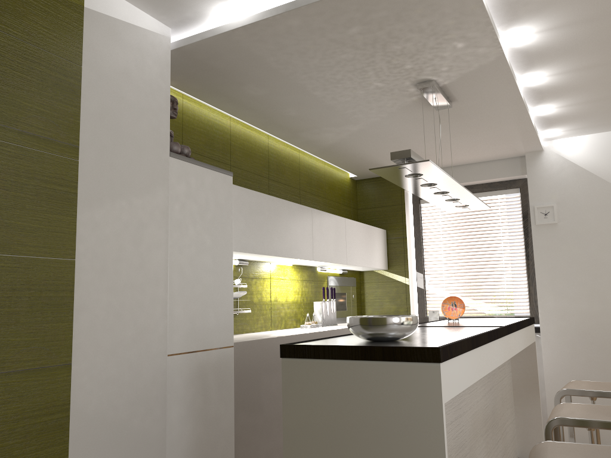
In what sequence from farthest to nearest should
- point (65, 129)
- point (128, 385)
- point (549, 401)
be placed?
point (549, 401) → point (128, 385) → point (65, 129)

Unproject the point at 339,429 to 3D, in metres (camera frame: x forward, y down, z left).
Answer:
(2.01, 0.76, -0.13)

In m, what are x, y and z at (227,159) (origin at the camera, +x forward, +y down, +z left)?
(3.91, -0.51, 0.58)

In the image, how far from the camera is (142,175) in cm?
252

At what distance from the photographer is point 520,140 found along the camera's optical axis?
4.65 meters

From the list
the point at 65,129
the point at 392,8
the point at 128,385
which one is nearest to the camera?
the point at 65,129

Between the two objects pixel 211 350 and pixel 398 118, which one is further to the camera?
pixel 398 118

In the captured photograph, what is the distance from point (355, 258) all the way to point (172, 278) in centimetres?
261

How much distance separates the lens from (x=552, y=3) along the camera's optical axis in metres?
2.65

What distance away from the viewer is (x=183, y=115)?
139 inches

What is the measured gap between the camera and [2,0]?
1.98 meters

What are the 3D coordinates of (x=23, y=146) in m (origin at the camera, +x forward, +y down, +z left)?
(2.00, -0.31, 1.07)

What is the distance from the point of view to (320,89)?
342cm

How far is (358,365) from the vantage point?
1996 mm

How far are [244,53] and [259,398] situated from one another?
6.61 ft

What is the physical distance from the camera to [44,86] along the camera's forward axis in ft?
6.89

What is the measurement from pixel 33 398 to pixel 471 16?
8.33 ft

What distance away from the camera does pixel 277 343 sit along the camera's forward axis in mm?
3436

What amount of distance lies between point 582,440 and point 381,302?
86.8 inches

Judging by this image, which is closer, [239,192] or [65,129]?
[65,129]

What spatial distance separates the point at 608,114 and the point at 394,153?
255cm

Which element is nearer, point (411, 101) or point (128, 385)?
point (128, 385)

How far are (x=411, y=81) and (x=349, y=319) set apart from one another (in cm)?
176
